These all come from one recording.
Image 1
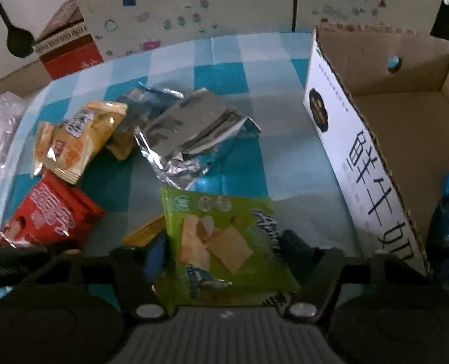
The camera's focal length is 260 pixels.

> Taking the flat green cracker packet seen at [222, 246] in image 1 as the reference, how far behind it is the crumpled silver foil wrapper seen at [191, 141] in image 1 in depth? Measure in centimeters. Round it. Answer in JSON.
{"value_cm": 6}
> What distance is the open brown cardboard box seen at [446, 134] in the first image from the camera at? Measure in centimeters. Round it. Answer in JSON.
{"value_cm": 19}
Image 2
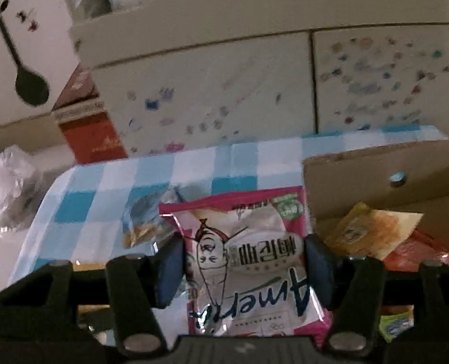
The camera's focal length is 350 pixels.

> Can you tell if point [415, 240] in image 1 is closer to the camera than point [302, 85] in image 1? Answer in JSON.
{"value": true}
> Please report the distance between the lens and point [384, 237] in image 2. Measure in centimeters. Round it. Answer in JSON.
{"value_cm": 25}
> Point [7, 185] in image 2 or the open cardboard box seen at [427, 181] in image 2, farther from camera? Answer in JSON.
{"value": "point [7, 185] in image 2"}
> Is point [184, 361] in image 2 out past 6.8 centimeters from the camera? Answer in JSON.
{"value": false}
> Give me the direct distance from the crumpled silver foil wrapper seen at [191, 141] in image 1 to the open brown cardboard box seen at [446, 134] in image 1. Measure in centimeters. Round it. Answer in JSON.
{"value_cm": 25}
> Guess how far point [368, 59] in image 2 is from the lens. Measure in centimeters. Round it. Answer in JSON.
{"value_cm": 36}
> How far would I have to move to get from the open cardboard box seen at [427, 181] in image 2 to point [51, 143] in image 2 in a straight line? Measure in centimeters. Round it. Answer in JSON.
{"value_cm": 111}
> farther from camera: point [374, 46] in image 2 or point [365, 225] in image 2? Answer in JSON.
{"value": "point [374, 46] in image 2"}
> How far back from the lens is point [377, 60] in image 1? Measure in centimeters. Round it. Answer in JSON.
{"value_cm": 19}
